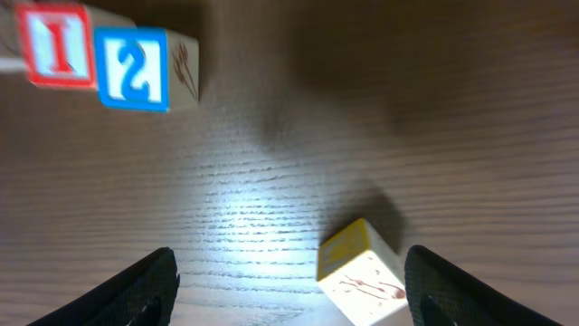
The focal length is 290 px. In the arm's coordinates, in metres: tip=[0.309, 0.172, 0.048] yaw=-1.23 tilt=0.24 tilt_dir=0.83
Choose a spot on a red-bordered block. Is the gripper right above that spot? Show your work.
Red-bordered block: at (55, 28)
Spot straight below the gripper: (299, 205)
Gap right in the picture ≈ -0.091 m
Gap up in the picture ≈ 0.080 m
Picture right, in the arm's axes = (cos(yaw), sin(yaw)) = (cos(-1.23), sin(-1.23)) = (0.334, -0.942)
Picture up, in the arm's axes = (-sin(yaw), cos(yaw)) = (0.942, 0.334)
Move = gap right * picture right + gap up * picture up = -0.091 * (0.334, -0.942) + 0.080 * (0.942, 0.334) = (0.045, 0.112) m
New position = tip + move = (0.309, 0.172) + (0.045, 0.112) = (0.354, 0.284) m
Distance to move = sqrt(0.045^2 + 0.112^2) = 0.121 m
Lined up (within 0.02 m)? 0.121 >= 0.02, so no
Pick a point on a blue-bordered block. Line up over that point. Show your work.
Blue-bordered block: at (131, 55)
Spot straight below the gripper: (299, 205)
Gap right in the picture ≈ -0.061 m
Gap up in the picture ≈ 0.069 m
Picture right, in the arm's axes = (cos(yaw), sin(yaw)) = (cos(-1.23), sin(-1.23)) = (0.334, -0.942)
Picture up, in the arm's axes = (-sin(yaw), cos(yaw)) = (0.942, 0.334)
Move = gap right * picture right + gap up * picture up = -0.061 * (0.334, -0.942) + 0.069 * (0.942, 0.334) = (0.045, 0.081) m
New position = tip + move = (0.309, 0.172) + (0.045, 0.081) = (0.354, 0.253) m
Distance to move = sqrt(0.045^2 + 0.081^2) = 0.093 m
Already lined up (within 0.02 m)? 0.093 >= 0.02, so no
